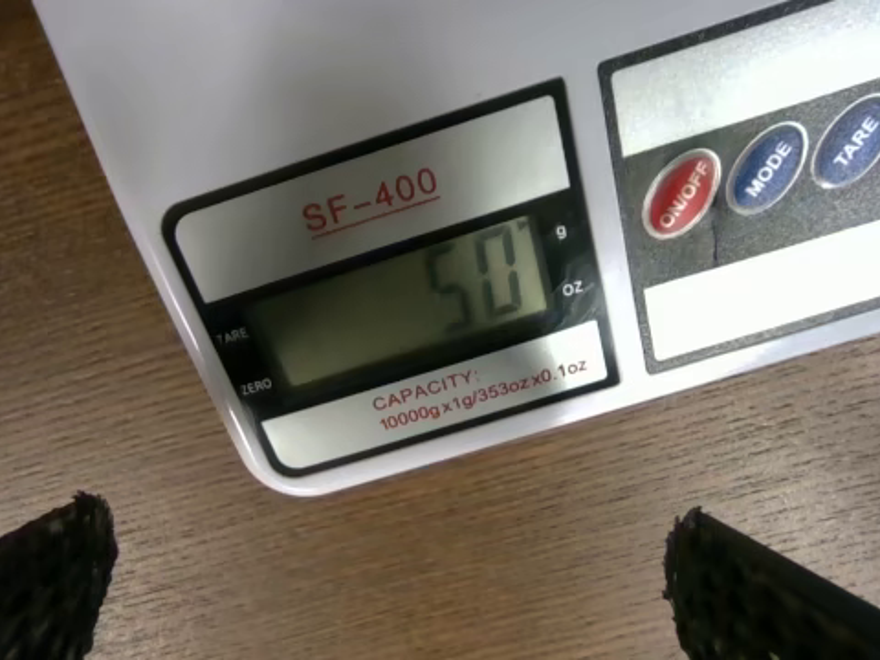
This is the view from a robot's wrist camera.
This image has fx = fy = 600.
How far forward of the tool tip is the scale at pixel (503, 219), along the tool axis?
approx. 1.1 in
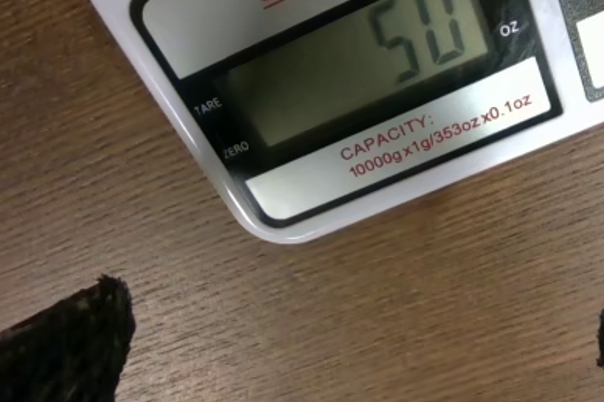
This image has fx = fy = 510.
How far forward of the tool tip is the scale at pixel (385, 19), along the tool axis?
approx. 0.9 in
